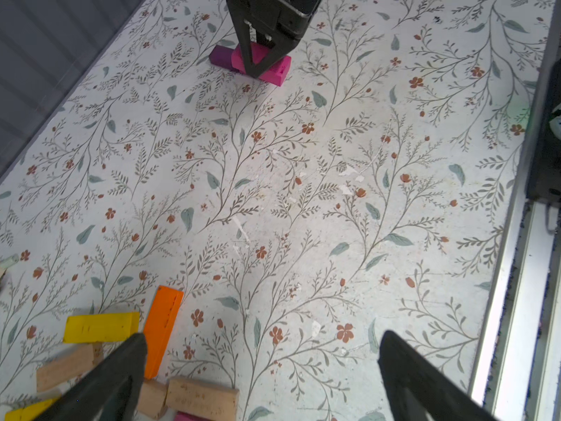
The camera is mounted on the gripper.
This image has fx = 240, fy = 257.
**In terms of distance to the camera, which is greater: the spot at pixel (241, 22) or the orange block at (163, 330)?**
the orange block at (163, 330)

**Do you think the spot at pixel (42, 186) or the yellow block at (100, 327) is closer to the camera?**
the yellow block at (100, 327)

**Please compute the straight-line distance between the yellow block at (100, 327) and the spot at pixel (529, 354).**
about 44.7 cm

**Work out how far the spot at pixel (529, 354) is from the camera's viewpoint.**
about 24.2 cm

